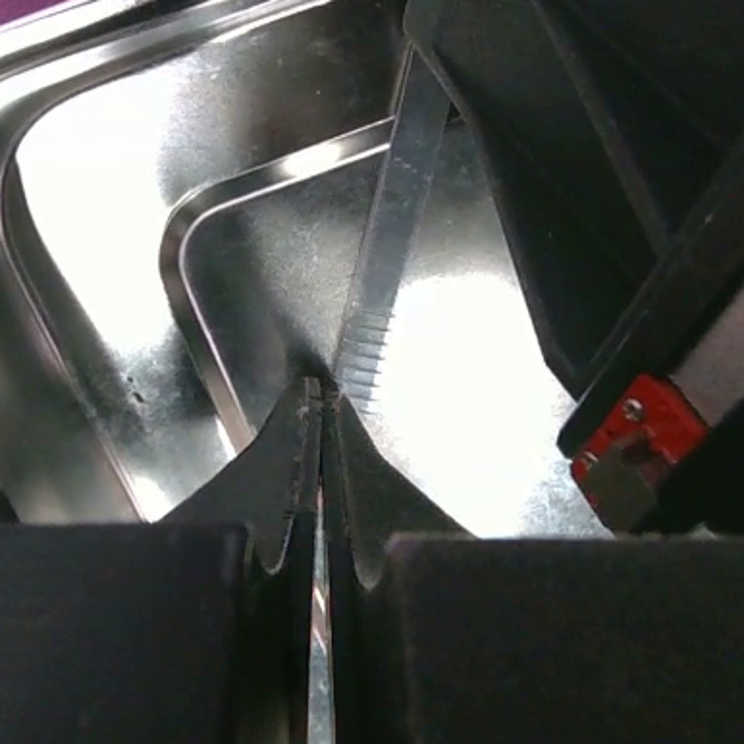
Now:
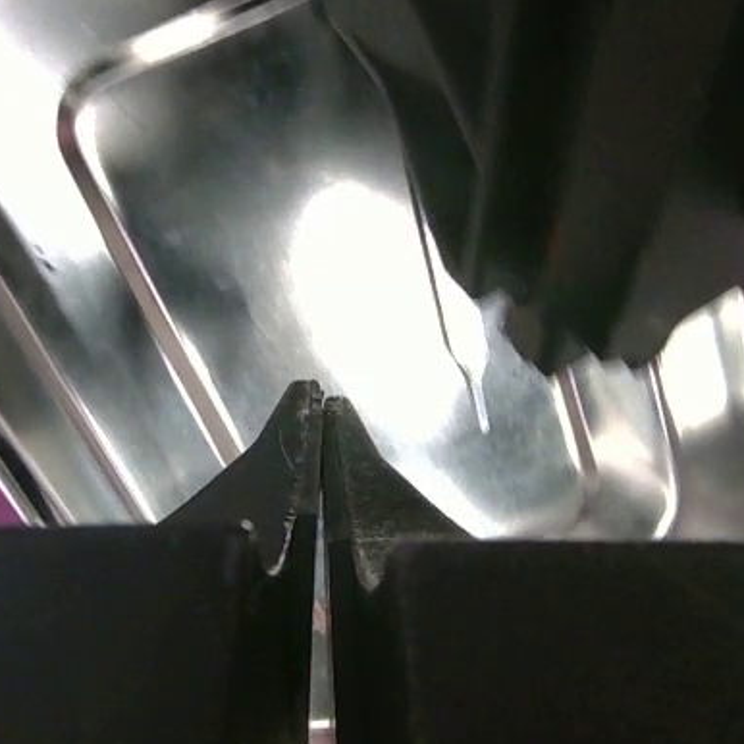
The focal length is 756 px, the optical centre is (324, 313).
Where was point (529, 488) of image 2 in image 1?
hidden
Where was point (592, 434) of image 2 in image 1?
hidden
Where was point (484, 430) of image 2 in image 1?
hidden
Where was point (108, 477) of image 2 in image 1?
hidden
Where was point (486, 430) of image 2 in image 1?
hidden
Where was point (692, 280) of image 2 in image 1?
moved
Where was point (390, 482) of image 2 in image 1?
on the gripper
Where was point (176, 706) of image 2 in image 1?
on the gripper
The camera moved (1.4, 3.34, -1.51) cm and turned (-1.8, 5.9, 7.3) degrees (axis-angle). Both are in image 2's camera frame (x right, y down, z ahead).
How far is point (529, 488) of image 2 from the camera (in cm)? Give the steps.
Match in image 1: hidden, so can't triangulate
Depth ≈ 21.7 cm
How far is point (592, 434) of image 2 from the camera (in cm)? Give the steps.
Match in image 1: hidden, so can't triangulate
Depth ≈ 21.6 cm
